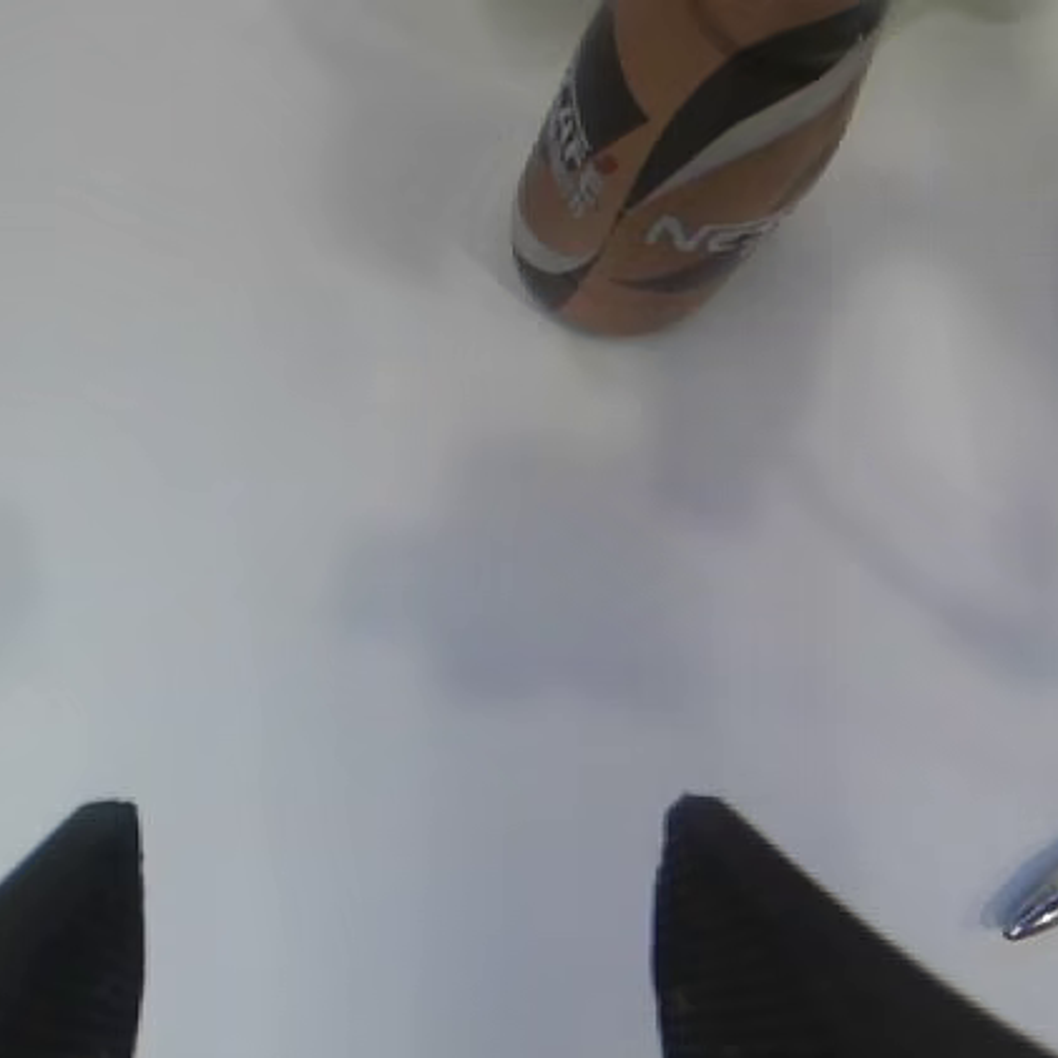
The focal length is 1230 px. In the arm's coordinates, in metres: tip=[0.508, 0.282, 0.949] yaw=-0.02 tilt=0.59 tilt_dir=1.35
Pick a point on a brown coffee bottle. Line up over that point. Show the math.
Brown coffee bottle: pixel (704, 111)
Spot straight below the gripper: (288, 848)
Error right in the image ≈ 0.068 m
Error up in the image ≈ 0.137 m
Image right, in the arm's axes = (cos(yaw), sin(yaw)) = (cos(-0.02), sin(-0.02)) = (1.000, -0.020)
Image up, in the arm's axes = (-sin(yaw), cos(yaw)) = (0.020, 1.000)
Move = error right * image right + error up * image up = 0.068 * (1.000, -0.020) + 0.137 * (0.020, 1.000) = (0.071, 0.136) m
Goal = tip + move = (0.508, 0.282) + (0.071, 0.136) = (0.579, 0.418) m
Length of the move = sqrt(0.071^2 + 0.136^2) = 0.153 m
Lined up before moving (within 0.02 m)? 0.153 >= 0.02, so no
